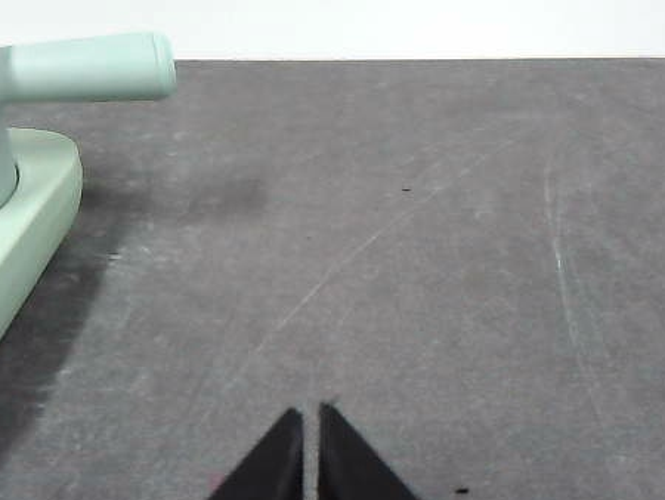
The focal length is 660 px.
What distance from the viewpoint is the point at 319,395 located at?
0.946 feet

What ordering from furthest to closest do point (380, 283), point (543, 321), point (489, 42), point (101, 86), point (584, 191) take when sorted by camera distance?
point (489, 42)
point (584, 191)
point (380, 283)
point (543, 321)
point (101, 86)

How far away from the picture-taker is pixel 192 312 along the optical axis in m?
0.336

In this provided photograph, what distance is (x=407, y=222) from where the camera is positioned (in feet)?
1.365

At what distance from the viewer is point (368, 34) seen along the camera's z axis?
0.688 metres

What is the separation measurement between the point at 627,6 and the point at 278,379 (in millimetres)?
575

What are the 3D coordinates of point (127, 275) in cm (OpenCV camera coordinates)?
(-11.2, 1.4, 36.2)

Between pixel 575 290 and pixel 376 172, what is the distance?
171 millimetres

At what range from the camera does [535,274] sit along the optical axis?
1.213ft

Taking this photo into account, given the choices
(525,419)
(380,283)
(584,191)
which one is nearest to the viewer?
(525,419)

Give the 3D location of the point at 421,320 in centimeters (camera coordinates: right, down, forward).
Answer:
(4.5, 3.5, 33.3)

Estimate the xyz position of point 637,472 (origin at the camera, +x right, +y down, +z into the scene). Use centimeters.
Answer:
(11.6, 8.5, 25.8)

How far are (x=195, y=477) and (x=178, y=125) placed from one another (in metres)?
0.361

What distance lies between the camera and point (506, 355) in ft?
1.025

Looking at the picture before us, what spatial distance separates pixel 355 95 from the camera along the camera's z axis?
0.613m

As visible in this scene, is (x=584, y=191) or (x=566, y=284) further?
(x=584, y=191)

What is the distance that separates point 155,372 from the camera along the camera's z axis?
11.72 inches

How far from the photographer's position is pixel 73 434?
0.874 ft

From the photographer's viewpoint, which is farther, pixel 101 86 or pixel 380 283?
pixel 380 283

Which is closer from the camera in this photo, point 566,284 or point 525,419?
point 525,419

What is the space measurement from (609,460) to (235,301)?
187 mm

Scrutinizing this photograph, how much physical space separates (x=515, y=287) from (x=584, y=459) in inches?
4.50

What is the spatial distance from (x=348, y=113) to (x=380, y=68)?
5.01 inches
